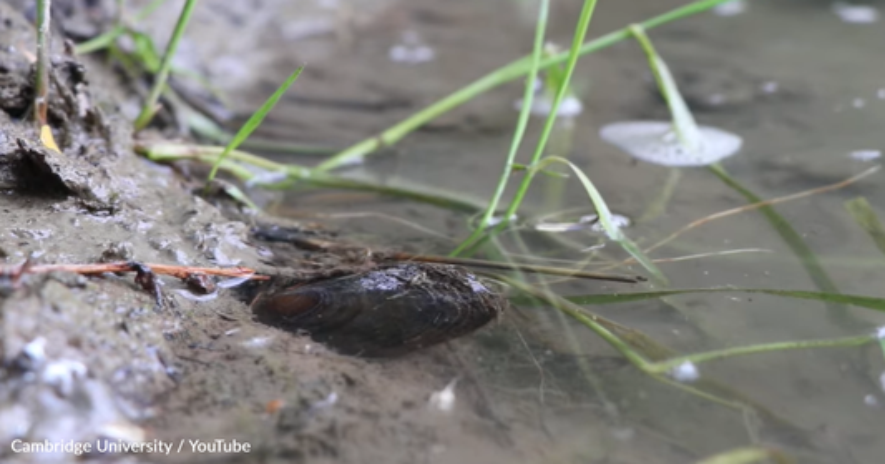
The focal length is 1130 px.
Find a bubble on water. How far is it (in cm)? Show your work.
Location: (669, 143)
Edge pixels: (600, 135), (738, 150)
Apparent size = √((738 - 600)² + (150 - 135)²) = 139 px
Physical size ≈ 5.9 cm
Distance = focal length × physical size / apparent size = 1130 × 5.9 / 139 = 48.0 cm
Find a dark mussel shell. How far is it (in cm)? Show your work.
Location: (386, 310)
Edge pixels: (256, 313), (505, 303)
Apparent size = √((505 - 256)² + (313 - 303)²) = 249 px
Physical size ≈ 7.3 cm
Distance = focal length × physical size / apparent size = 1130 × 7.3 / 249 = 33.1 cm
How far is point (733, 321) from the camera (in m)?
0.346
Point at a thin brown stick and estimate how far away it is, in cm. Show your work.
Location: (752, 207)
Edge pixels: (620, 263), (879, 167)
Apparent size = √((879 - 620)² + (263 - 167)²) = 276 px
Physical size ≈ 10.0 cm
Distance = focal length × physical size / apparent size = 1130 × 10.0 / 276 = 40.9 cm
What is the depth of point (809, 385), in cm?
32.4
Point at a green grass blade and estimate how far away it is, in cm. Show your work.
Location: (791, 243)
Edge pixels: (719, 165), (850, 321)
Apparent size = √((850 - 719)² + (321 - 165)²) = 204 px
Physical size ≈ 6.9 cm
Distance = focal length × physical size / apparent size = 1130 × 6.9 / 204 = 38.2 cm
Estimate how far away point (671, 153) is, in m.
0.472
